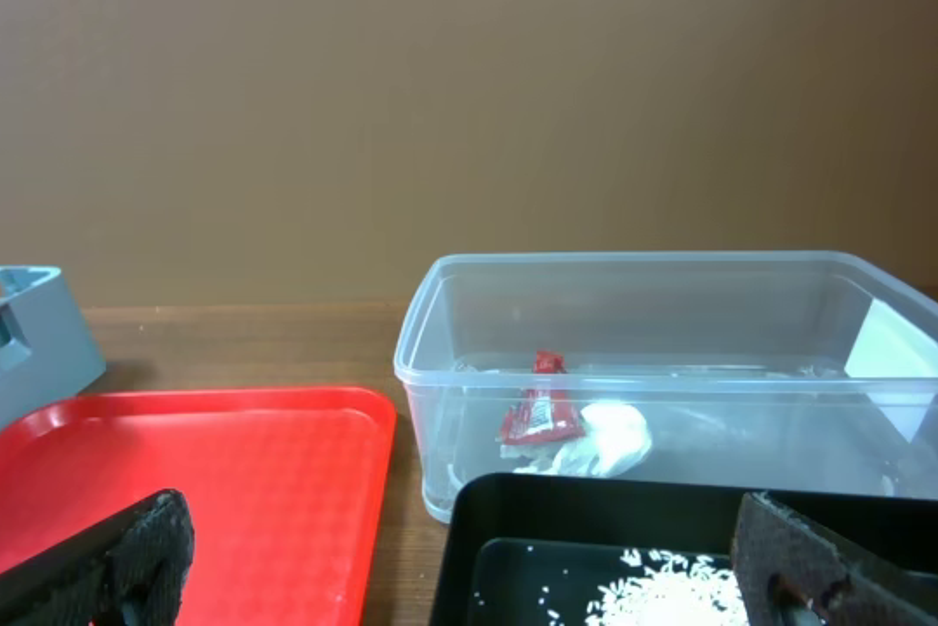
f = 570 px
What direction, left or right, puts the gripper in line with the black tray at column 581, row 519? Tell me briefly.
Right!

